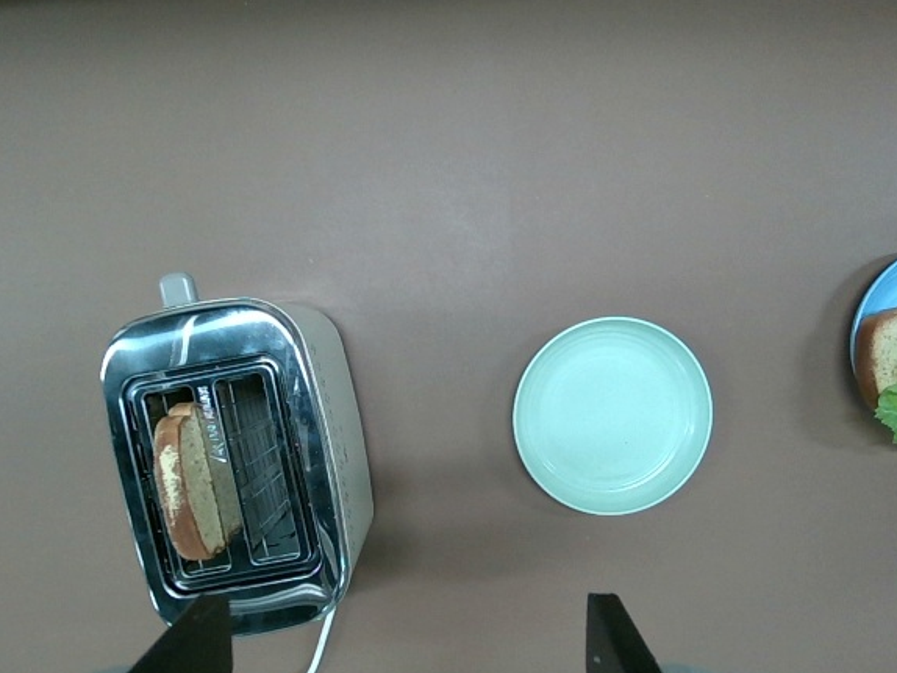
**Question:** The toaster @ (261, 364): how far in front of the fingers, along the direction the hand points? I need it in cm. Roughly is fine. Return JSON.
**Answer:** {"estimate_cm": 27}

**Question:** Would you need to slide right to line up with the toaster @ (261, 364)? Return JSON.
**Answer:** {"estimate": false}

